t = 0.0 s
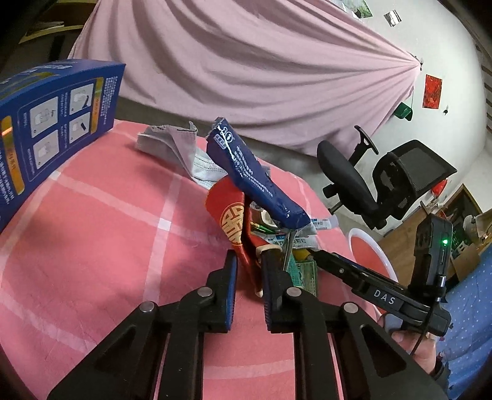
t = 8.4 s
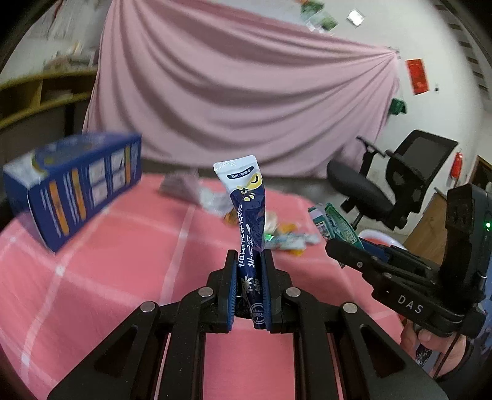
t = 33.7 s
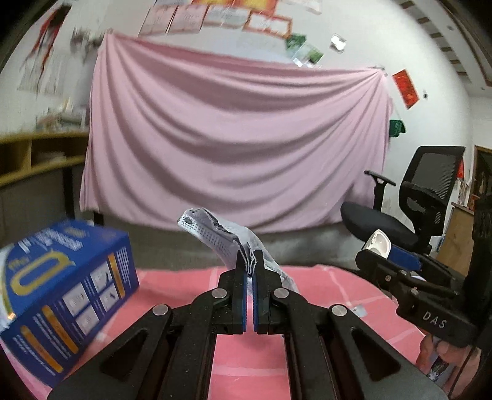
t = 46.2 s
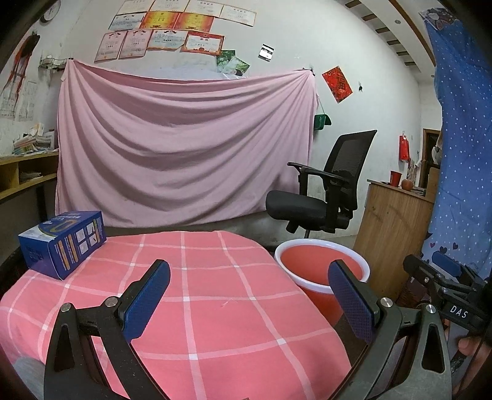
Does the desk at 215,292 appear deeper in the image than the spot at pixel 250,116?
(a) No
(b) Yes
a

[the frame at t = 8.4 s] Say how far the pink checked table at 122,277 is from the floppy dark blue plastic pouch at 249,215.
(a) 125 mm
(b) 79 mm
a

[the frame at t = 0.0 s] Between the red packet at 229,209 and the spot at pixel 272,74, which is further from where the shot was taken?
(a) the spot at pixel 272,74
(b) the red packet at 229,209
a

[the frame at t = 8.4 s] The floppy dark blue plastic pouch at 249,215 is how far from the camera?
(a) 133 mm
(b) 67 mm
a

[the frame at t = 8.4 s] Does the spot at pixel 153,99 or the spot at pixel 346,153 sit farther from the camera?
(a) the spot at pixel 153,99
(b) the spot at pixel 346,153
b

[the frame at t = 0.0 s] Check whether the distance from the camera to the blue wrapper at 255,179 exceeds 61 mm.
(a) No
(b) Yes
b

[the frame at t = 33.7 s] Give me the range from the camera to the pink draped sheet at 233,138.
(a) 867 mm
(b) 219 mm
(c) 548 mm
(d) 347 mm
a

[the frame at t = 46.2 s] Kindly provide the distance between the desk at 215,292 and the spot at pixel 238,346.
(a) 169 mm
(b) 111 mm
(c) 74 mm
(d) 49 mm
b

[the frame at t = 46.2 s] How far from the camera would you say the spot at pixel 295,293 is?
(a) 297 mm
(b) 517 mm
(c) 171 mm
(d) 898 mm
a

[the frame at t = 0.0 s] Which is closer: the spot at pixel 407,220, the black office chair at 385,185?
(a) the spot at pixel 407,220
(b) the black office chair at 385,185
a

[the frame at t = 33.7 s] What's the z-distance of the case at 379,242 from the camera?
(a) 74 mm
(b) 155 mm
b

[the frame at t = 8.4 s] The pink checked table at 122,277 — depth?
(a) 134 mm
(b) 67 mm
a

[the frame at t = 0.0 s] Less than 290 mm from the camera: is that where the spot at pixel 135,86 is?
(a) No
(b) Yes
a

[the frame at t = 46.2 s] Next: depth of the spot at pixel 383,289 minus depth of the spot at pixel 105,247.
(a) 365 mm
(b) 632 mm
a

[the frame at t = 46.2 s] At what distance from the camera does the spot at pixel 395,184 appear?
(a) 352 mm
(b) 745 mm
b

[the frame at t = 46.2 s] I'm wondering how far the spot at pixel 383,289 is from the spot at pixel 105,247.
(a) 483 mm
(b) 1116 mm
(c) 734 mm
b

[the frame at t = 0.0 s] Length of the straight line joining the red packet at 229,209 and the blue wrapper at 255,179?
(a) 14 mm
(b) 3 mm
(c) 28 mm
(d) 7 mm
c

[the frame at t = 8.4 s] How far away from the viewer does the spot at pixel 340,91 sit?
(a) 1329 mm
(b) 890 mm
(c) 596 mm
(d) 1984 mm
b

